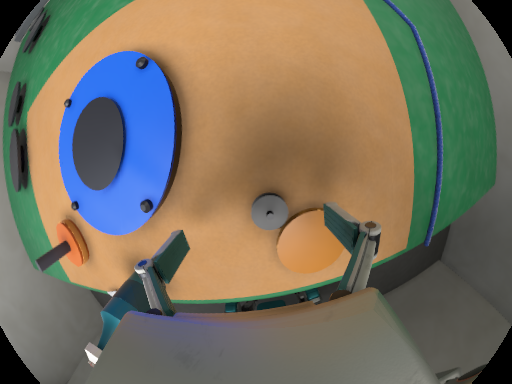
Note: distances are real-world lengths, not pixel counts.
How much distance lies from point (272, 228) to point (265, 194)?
0.042 m

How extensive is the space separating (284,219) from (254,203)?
4.1 cm

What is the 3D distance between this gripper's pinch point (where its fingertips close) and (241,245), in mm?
74

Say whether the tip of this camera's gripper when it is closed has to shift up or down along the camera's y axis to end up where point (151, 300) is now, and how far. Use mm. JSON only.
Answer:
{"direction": "down", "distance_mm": 30}

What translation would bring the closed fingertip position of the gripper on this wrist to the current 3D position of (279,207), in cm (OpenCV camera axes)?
(3.0, -1.8, 3.2)

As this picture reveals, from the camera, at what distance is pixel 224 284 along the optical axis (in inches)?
9.79

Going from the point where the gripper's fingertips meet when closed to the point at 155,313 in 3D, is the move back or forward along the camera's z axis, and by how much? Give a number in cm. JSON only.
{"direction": "back", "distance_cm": 11.9}

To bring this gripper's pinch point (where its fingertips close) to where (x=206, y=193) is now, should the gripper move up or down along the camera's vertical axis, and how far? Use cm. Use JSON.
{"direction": "up", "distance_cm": 3.5}

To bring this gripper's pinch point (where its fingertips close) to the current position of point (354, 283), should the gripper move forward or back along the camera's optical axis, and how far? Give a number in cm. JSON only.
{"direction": "back", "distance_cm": 10.2}

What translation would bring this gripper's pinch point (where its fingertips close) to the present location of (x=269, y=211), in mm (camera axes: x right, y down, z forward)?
(18, -14, 29)

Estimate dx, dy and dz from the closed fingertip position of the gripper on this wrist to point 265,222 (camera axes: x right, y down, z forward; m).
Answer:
(0.014, 0.000, 0.036)

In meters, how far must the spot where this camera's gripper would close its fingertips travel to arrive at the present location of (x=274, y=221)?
0.044

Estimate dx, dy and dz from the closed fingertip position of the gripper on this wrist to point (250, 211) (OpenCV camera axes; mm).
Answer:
(-4, -12, 50)

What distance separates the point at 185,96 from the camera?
0.183 meters

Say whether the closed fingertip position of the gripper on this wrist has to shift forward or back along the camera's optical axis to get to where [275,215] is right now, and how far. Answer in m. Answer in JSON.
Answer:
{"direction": "forward", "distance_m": 0.034}

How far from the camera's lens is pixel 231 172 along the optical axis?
0.206 meters

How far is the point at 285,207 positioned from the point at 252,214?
0.039m

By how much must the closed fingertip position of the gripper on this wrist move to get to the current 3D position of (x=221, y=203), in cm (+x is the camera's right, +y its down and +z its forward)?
(-4.1, -2.2, 4.7)

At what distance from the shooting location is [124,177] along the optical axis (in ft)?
0.592

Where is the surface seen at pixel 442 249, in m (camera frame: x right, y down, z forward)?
(2.240, 0.691, 1.129)
